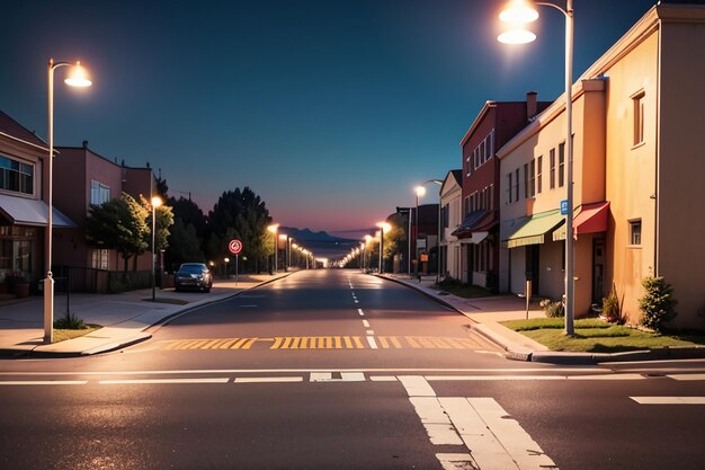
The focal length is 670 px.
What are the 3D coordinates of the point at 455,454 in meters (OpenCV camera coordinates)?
(1.03, 2.20, 6.77)

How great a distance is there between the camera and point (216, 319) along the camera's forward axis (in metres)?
23.6

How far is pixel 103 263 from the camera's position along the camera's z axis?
39750mm

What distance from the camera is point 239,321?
22562mm

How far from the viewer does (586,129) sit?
20750 mm

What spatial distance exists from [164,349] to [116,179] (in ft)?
97.8

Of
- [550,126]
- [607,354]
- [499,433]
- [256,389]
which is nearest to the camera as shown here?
[499,433]

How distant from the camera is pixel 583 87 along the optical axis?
2069 cm

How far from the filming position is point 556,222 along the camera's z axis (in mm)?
23797

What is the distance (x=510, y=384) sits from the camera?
1062 centimetres

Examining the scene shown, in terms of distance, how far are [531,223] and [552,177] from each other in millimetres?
2261

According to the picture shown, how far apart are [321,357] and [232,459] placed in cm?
710

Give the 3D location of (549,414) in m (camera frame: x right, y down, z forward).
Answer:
(2.48, 2.26, 8.52)

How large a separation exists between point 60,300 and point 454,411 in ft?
79.4

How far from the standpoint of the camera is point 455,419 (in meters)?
8.18

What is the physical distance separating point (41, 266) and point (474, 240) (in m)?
22.1

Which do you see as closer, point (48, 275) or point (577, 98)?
point (48, 275)

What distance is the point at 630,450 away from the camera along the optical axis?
6.93 meters

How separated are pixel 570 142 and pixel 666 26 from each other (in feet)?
13.8

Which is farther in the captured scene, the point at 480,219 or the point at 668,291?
the point at 480,219

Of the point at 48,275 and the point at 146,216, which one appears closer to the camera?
the point at 48,275

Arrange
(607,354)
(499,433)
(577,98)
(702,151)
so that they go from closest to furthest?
(499,433)
(607,354)
(702,151)
(577,98)

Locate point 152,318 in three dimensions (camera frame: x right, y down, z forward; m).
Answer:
(-6.97, 2.91, 23.53)
